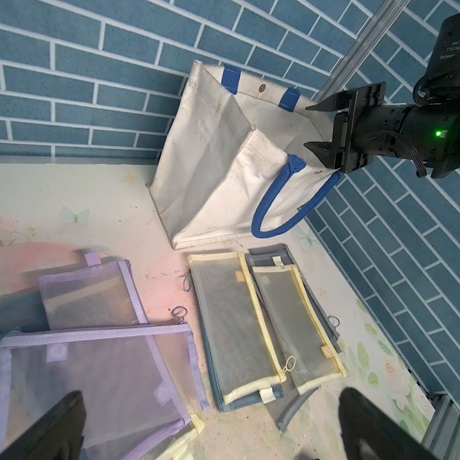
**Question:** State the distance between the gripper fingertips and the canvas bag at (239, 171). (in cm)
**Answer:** 32.2 cm

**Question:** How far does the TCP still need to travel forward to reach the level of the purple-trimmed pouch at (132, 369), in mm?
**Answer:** 165 mm

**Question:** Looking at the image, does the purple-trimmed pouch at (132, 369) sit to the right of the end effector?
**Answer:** Nope

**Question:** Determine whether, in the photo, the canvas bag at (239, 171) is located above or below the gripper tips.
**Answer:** Above

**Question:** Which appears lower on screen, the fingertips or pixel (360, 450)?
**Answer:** Pixel (360, 450)

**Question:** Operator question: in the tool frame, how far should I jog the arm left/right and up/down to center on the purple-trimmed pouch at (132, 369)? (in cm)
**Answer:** Left by 10.2 cm; down by 19.2 cm

